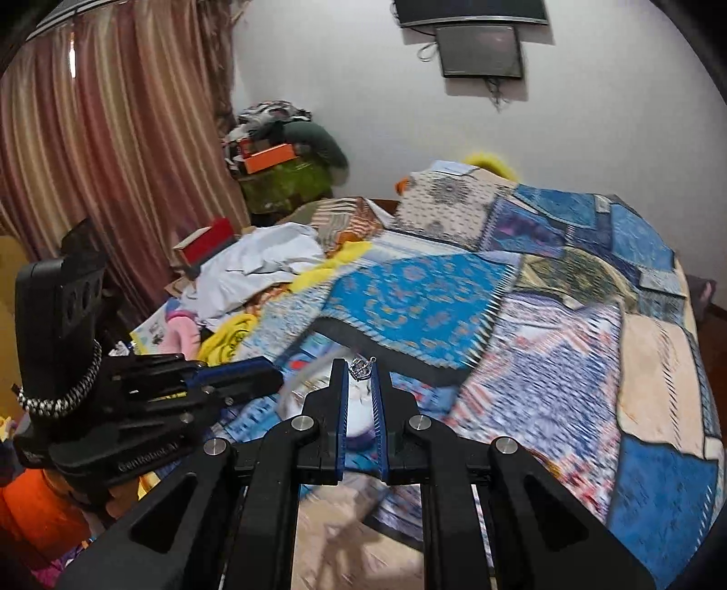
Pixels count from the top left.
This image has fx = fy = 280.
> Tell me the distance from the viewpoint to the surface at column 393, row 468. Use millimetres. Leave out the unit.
66
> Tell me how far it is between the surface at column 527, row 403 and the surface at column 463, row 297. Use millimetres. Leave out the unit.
184
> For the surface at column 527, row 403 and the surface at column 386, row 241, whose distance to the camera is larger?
surface at column 386, row 241
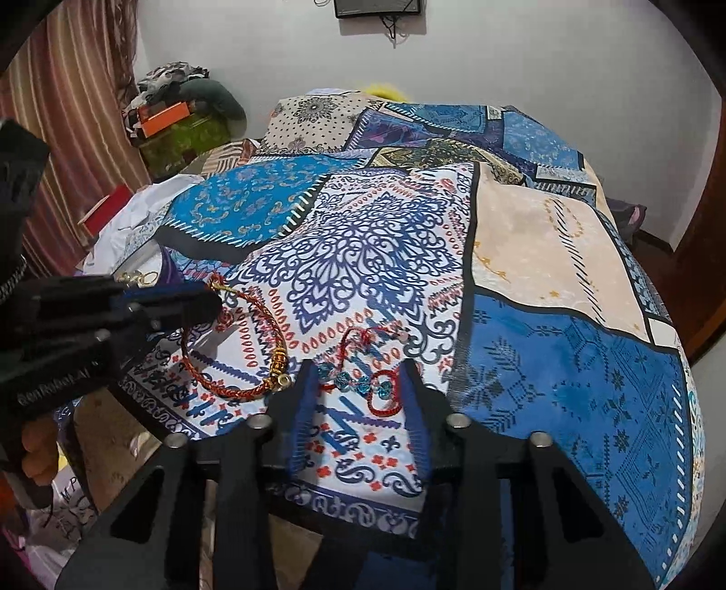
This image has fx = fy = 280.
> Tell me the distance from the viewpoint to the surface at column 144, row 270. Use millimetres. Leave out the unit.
219
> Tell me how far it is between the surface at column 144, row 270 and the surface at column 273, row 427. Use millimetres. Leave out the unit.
239
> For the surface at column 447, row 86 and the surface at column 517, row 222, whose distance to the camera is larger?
surface at column 447, row 86
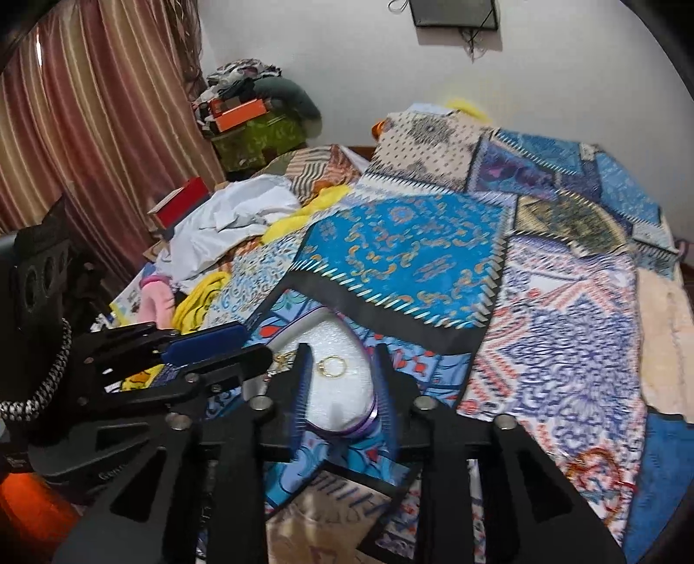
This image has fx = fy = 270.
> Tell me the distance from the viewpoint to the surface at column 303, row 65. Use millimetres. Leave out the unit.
1208
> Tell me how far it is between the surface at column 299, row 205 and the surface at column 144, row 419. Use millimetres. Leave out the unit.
765
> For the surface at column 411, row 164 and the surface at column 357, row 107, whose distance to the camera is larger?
surface at column 357, row 107
